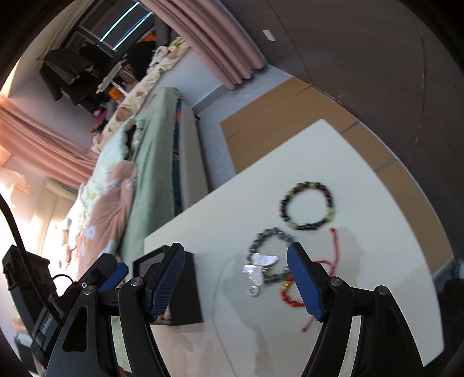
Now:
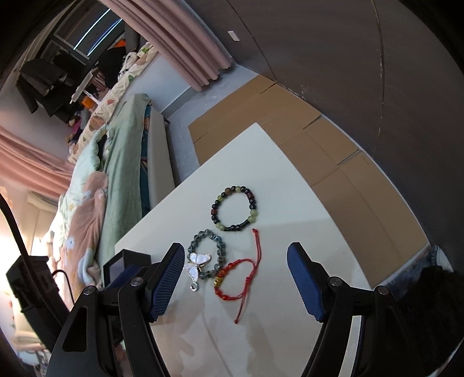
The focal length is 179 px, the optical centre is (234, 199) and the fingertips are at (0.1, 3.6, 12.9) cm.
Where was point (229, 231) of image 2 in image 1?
[302, 230]
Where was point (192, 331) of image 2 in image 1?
[242, 339]
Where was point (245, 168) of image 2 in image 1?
[313, 165]
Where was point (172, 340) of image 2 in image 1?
[212, 349]
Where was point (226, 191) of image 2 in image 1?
[298, 186]
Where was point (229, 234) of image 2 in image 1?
[302, 234]
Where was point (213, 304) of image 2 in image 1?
[276, 311]
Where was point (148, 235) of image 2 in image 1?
[189, 230]
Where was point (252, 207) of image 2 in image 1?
[329, 205]
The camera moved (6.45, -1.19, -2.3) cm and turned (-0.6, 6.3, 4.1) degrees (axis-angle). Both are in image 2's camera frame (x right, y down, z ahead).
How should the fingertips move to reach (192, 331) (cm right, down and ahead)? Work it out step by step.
In image 1: (242, 339)
Lens distortion: too large to triangulate
Depth by eye ≈ 19.5 cm
Right of the camera ≈ -5.9 cm
Down from the camera ≈ 18.4 cm
Offset = (right, down, depth) - fingertips = (-5.9, 18.4, 19.5) - (0.1, 3.6, 12.9) = (-6.0, 14.8, 6.6) cm
Would the fingertips close on that exact spot? no
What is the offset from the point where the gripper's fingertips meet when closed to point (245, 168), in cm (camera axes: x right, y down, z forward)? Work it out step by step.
In image 1: (313, 165)
Lens distortion: too large to triangulate
Depth by eye ≈ 24.2 cm
Right of the camera = (x - centre x) × depth / focal length = (245 - 234) × 24.2 / 179 = 1.5 cm
Down from the camera = (y - centre y) × depth / focal length = (168 - 199) × 24.2 / 179 = -4.2 cm
Offset = (right, down, depth) - fingertips = (1.5, -4.2, 24.2) - (0.1, 3.6, 12.9) = (1.4, -7.8, 11.3) cm
Would the fingertips close on that exact spot? no
